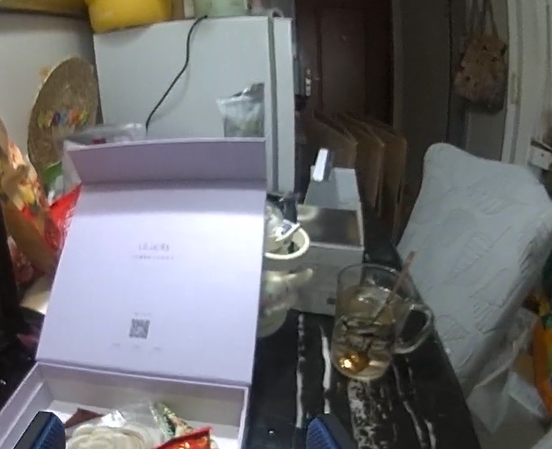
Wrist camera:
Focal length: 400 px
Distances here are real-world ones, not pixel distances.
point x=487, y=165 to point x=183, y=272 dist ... 660 millimeters
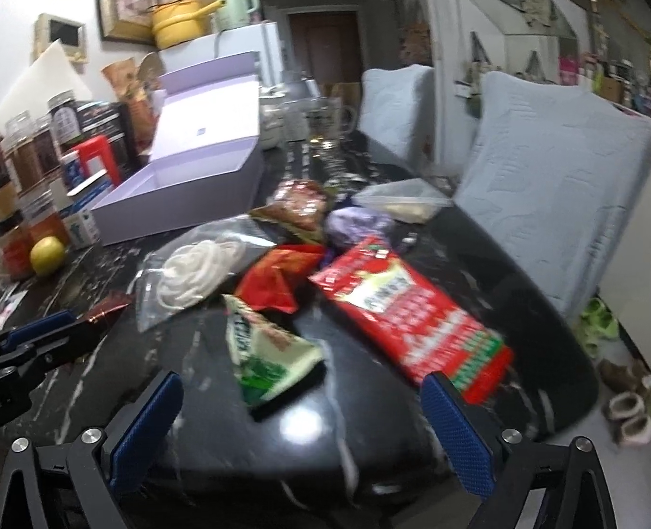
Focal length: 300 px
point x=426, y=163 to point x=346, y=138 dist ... 1583 millimeters
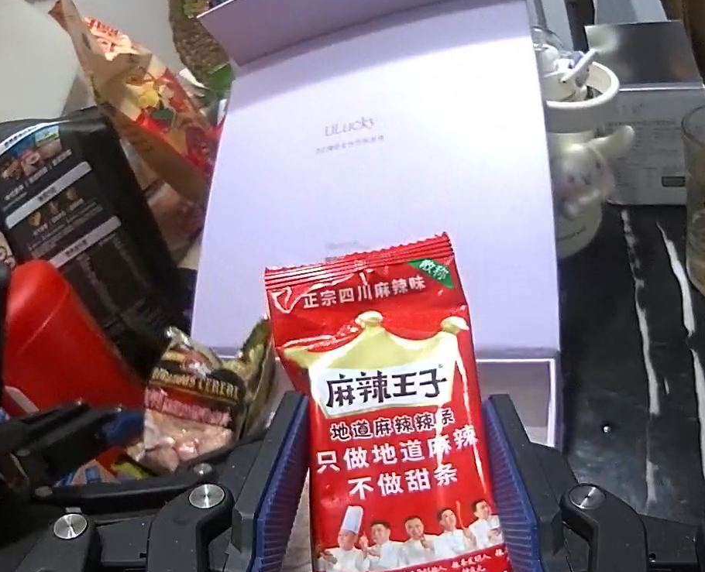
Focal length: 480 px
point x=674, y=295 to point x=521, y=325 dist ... 144 millimeters
